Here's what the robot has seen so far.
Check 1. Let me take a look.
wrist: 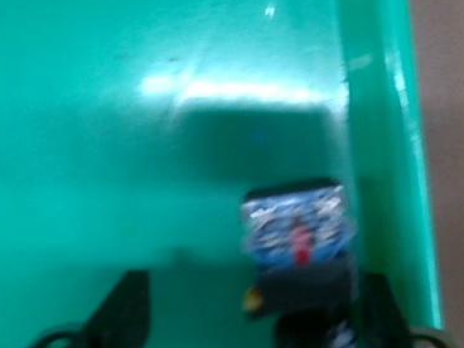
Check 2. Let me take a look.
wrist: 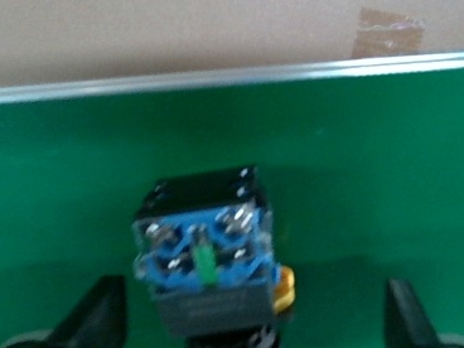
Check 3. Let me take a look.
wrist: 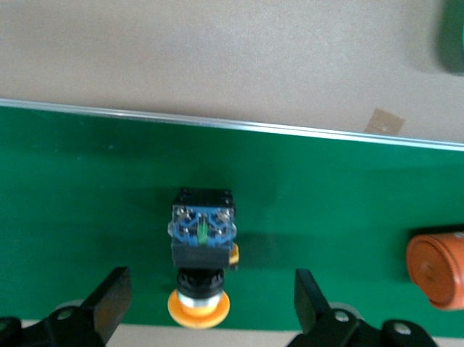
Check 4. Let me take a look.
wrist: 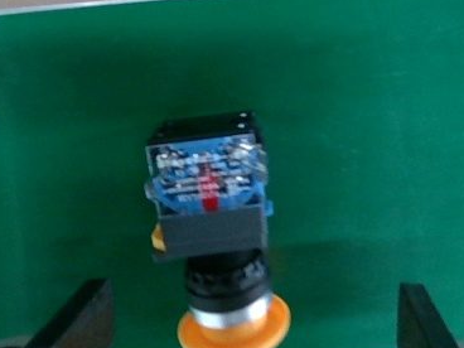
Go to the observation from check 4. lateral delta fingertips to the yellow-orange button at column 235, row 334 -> Left: 0.3 in
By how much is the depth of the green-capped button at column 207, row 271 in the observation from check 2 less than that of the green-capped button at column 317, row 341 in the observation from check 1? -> 1.4 in
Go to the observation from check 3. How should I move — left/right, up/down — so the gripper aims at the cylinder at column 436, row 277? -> Right: 5.5 in, down: 0.3 in
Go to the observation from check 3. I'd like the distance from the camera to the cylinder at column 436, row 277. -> About 6.9 in
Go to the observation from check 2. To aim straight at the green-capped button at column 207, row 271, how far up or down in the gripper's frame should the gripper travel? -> Up: 0.9 in
